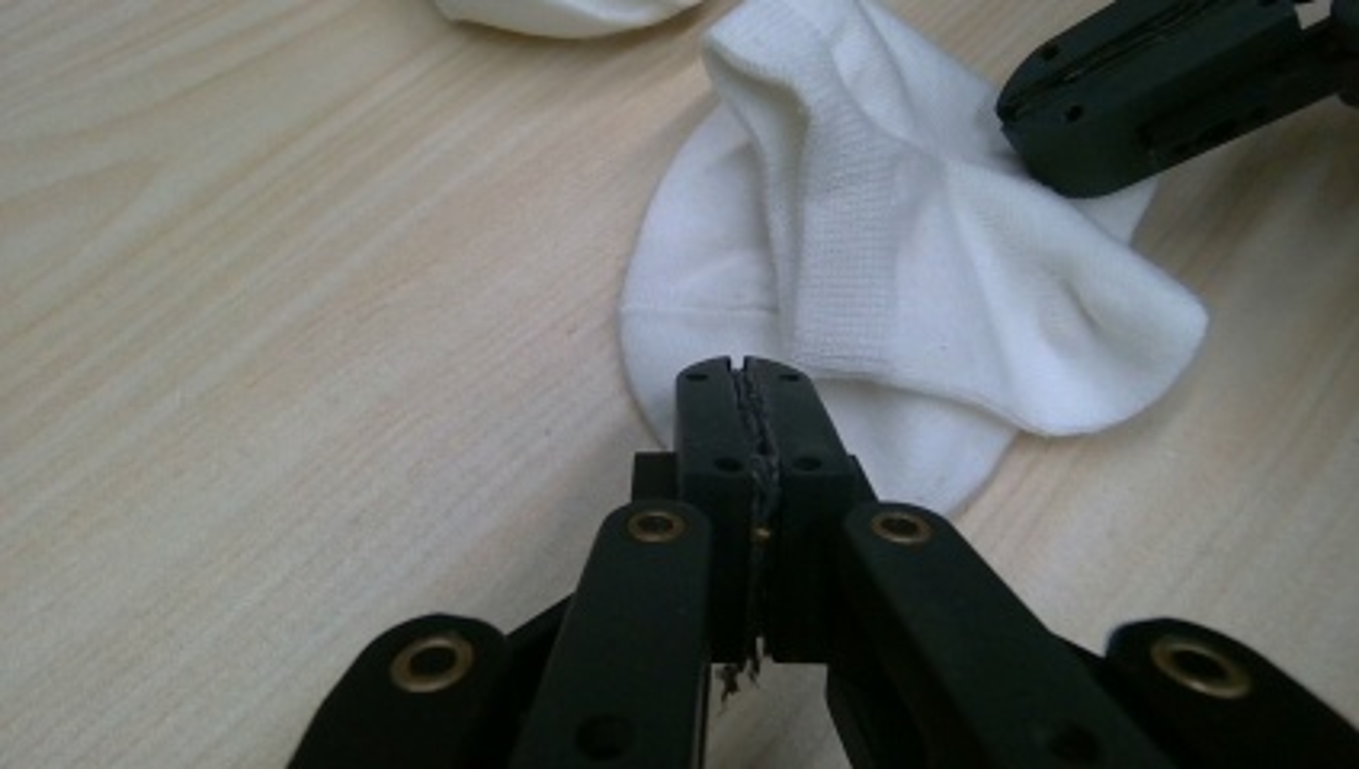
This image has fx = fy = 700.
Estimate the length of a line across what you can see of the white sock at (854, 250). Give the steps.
Physical span: about 9.7 cm
Endpoints: (662, 183), (1185, 366)
Span in the image = sqrt((1185 - 662)^2 + (366 - 183)^2) = 554 px
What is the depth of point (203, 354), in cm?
12.0
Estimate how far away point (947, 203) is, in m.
0.12
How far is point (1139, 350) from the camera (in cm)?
11.5
